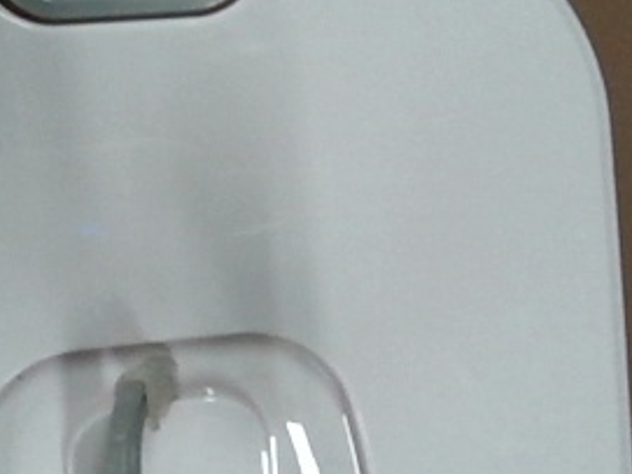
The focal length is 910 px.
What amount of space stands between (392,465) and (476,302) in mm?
44

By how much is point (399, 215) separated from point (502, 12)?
2.11 inches

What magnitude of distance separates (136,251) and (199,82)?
0.04m

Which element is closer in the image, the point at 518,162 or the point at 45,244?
the point at 45,244

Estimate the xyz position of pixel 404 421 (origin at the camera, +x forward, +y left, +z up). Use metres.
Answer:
(0.215, -0.021, -0.044)

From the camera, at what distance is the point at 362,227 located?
212 millimetres

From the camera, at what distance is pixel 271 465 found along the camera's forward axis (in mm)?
208

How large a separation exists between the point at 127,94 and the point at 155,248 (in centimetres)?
3.5

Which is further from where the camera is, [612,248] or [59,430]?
[612,248]

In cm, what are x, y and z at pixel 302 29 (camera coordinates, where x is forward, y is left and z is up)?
(20.8, 0.3, 4.7)

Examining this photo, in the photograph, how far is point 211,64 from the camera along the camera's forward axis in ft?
0.67

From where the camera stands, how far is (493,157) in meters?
0.22

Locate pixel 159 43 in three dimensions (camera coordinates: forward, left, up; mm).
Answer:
(201, 35, 43)

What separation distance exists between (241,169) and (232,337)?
0.04 m

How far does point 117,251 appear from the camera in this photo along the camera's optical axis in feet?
0.66

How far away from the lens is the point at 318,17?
0.21 metres

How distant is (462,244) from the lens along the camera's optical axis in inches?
8.54

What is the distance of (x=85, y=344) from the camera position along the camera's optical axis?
0.654 ft

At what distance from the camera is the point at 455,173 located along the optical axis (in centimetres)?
21.6

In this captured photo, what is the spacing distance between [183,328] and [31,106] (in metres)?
0.06

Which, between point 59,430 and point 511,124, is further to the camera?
point 511,124
